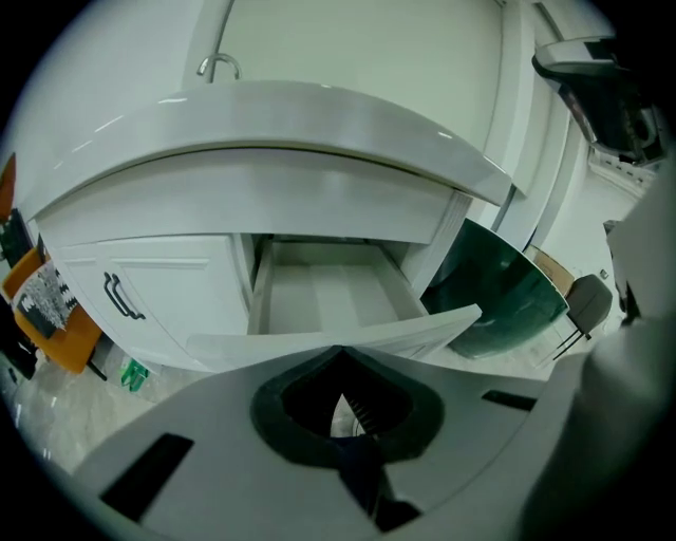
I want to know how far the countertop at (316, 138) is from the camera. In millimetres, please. Roughly 103 millimetres.
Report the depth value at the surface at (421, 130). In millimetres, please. Roughly 111 millimetres.
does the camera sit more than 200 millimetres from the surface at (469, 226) Yes.
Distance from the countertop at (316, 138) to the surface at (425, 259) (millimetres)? Roughly 244 millimetres.
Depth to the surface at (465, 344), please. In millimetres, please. Roughly 684 millimetres.
